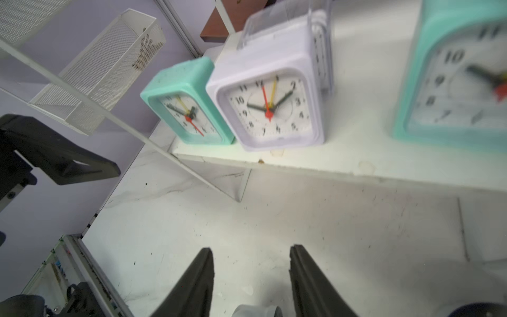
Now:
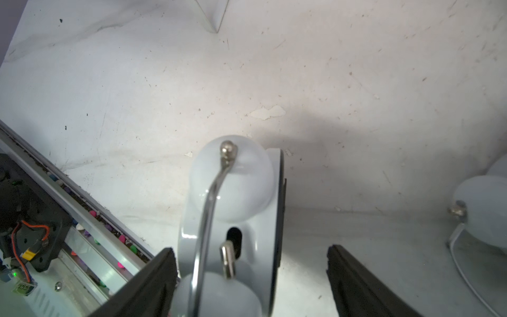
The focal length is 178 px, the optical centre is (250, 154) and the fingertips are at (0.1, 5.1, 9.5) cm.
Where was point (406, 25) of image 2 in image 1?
[351, 208]
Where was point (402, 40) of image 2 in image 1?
[350, 218]
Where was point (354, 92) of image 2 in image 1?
[327, 252]
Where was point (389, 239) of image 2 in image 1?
out of view
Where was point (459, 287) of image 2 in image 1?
out of view
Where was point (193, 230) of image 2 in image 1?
out of view
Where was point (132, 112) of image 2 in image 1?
[183, 254]
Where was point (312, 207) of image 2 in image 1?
out of view
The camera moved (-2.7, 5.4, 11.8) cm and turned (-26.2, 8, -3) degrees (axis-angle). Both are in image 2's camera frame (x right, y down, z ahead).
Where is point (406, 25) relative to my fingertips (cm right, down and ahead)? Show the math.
In image 1: (351, 208)
Lens distortion: small, but non-square pixels can throw off triangulation
Depth by eye ≈ 14.3 cm
Right of the camera ≈ 12.6 cm
Down from the camera ≈ -9.7 cm
From the fingertips = (right, down, depth) − fingertips = (12.6, -9.7, 14.3) − (0.1, 5.1, 9.5) = (12.5, -14.8, 4.8) cm
Between the fingers? no
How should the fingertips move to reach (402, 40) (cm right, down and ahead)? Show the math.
In image 1: (350, 218)
Lens distortion: small, but non-square pixels can throw off triangulation
Depth by eye ≈ 14.3 cm
Right of the camera ≈ 12.3 cm
Down from the camera ≈ -8.6 cm
From the fingertips = (right, down, depth) − fingertips = (12.3, -8.6, 14.3) − (0.1, 5.1, 9.5) = (12.2, -13.7, 4.8) cm
Between the fingers? no
